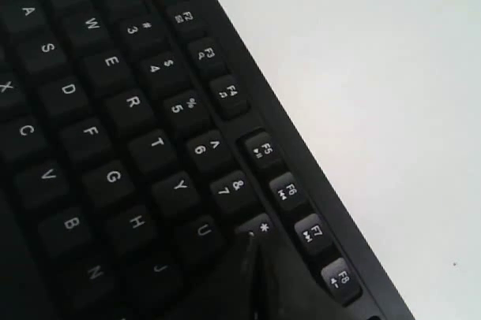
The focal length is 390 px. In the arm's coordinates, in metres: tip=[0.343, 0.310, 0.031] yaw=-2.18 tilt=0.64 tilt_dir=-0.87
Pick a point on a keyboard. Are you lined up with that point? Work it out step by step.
Keyboard: at (152, 146)
Going straight down, the gripper lands at: (244, 280)
Offset right in the image ≈ -0.035 m
Offset up in the image ≈ 0.047 m
Image right, in the arm's axes = (cos(yaw), sin(yaw)) = (cos(-2.18), sin(-2.18)) = (-0.572, -0.820)
Image up, in the arm's axes = (-sin(yaw), cos(yaw)) = (0.820, -0.572)
Move = offset right × image right + offset up × image up = -0.035 × (-0.572, -0.820) + 0.047 × (0.820, -0.572) = (0.059, 0.002) m
New position = tip + move = (0.343, 0.310) + (0.059, 0.002) = (0.402, 0.312) m
Distance to move = √(0.059² + 0.002²) = 0.059 m
Lined up (within 0.02 m)? 0.059 ≥ 0.02, so no
